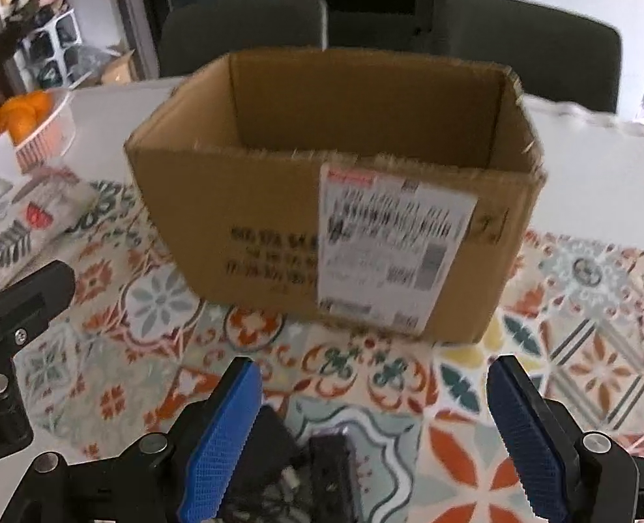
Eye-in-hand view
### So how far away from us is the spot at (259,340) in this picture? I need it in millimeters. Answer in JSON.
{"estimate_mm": 301}

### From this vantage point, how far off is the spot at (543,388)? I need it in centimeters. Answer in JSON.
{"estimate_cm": 24.5}

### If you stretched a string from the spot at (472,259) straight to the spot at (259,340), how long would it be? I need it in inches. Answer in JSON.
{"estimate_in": 6.8}

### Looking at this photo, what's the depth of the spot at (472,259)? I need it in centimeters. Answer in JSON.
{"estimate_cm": 20.4}

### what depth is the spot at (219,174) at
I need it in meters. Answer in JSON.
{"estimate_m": 0.208}

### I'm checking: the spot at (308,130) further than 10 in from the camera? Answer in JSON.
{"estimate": true}

